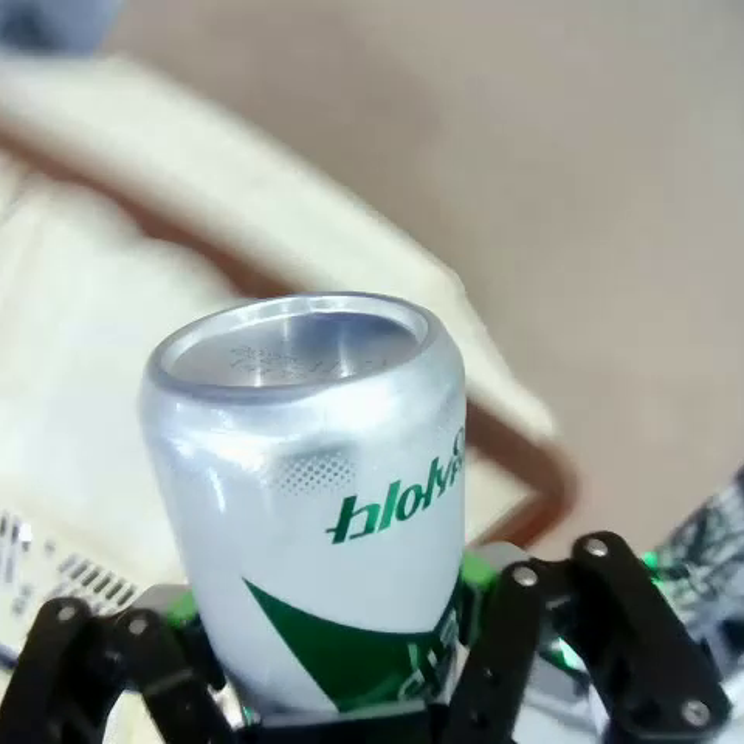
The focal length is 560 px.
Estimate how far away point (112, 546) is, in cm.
47.0
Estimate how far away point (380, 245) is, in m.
0.328
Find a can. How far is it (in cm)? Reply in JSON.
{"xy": [303, 414], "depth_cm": 7.9}
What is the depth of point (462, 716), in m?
0.070
